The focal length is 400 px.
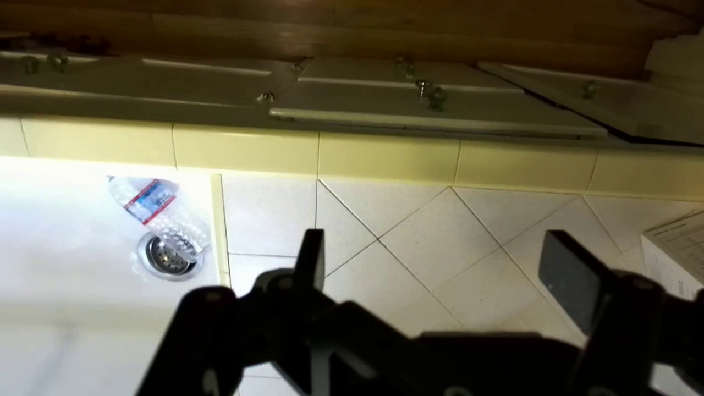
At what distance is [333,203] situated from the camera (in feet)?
1.550

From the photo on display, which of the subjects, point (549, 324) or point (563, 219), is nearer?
point (563, 219)

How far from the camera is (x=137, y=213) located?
26.00 inches

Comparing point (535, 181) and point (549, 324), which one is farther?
point (549, 324)

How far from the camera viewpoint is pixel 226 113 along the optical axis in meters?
0.452

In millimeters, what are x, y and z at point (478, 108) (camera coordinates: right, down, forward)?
(148, -110, 486)

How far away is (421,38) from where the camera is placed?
101.6cm

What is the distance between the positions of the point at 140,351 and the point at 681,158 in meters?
0.892

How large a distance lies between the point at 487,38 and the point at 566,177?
70.1 centimetres

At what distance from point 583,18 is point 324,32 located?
0.643 meters

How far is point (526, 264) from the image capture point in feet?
1.672

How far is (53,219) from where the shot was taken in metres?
0.683

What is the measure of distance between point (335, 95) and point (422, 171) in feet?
0.522

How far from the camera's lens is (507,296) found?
53.2 cm

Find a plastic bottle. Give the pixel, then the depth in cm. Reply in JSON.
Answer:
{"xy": [159, 212], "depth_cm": 66.0}

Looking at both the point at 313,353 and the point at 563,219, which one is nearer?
the point at 313,353

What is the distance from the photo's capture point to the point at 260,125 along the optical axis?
0.432m

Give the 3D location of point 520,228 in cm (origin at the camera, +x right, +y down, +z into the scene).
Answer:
(19.9, 3.5, 48.7)
